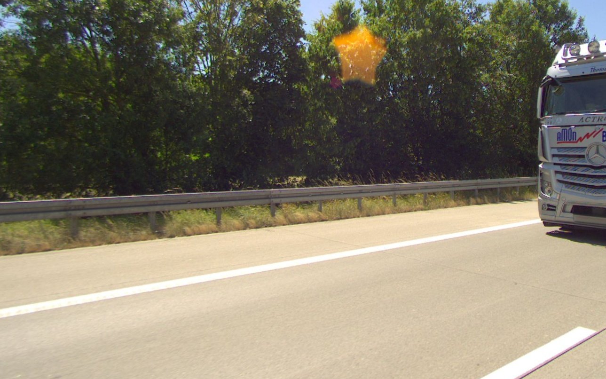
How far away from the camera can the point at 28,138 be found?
11.9m

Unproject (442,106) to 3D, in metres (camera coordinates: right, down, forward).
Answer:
(6.37, -3.61, 20.57)

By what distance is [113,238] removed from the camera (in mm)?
8504

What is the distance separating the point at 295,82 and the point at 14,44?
9.85 meters

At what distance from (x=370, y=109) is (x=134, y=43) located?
901cm

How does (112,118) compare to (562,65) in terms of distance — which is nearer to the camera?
(562,65)

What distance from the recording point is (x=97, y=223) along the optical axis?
912cm

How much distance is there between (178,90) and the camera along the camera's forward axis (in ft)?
45.9

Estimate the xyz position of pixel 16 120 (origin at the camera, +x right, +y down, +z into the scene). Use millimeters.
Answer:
(-6715, -1600, 11649)

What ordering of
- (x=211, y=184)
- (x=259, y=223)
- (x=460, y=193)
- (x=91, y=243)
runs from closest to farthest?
(x=91, y=243) < (x=259, y=223) < (x=211, y=184) < (x=460, y=193)

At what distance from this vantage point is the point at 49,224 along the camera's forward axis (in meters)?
9.10

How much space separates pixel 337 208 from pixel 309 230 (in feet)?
9.37

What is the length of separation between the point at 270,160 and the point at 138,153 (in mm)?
4410

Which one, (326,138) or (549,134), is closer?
(549,134)

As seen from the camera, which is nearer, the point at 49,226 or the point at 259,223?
the point at 49,226

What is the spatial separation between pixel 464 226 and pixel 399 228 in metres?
1.42

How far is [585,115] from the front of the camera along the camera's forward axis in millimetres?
8105

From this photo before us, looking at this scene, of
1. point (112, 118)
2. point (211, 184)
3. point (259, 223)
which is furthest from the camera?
point (211, 184)

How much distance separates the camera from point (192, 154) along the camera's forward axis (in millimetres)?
15276

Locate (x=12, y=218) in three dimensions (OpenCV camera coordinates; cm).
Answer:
(-463, 42, 803)

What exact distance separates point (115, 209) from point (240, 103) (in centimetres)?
701

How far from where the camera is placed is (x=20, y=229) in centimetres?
841

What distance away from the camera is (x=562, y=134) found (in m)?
8.57
